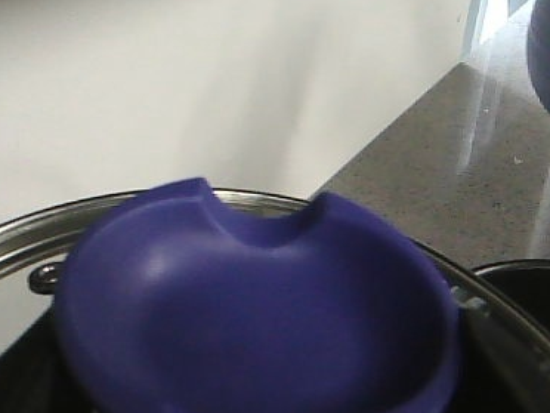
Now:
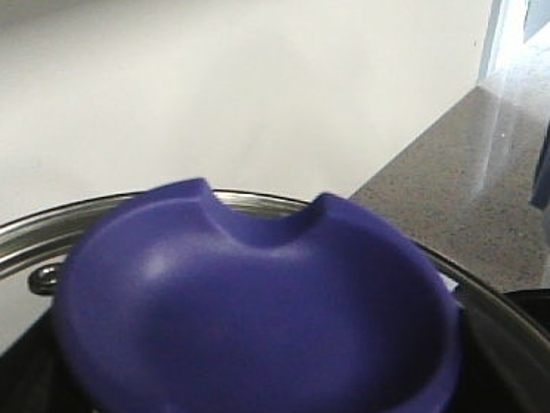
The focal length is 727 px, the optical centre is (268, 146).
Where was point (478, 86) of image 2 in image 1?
[462, 62]
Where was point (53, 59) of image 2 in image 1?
[29, 37]
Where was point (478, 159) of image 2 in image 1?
[462, 134]
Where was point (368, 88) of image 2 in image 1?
[351, 64]
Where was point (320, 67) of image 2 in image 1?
[302, 44]
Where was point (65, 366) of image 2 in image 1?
on the gripper
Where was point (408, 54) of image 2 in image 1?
[391, 30]
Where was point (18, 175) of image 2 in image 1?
out of view
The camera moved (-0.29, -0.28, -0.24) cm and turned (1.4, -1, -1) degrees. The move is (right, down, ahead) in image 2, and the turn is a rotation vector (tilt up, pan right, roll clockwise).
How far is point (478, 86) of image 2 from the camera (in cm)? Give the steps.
Match in image 1: (462, 62)
Lens distortion: small
With the camera's turn undone = (462, 62) rotated by (-1.4, 1, 1) degrees = (476, 83)
Shift in y = 83 − 86 = -3 px, too small to triangulate
Depth ≈ 91.4 cm
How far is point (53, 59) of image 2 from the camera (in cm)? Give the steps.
Match in image 1: (29, 37)
Lens distortion: small
With the camera's turn undone = (29, 37) rotated by (-1.4, 1, 1) degrees = (46, 52)
Shift in x = 46 − 53 = -7 px, too small to triangulate
Depth ≈ 33.4 cm
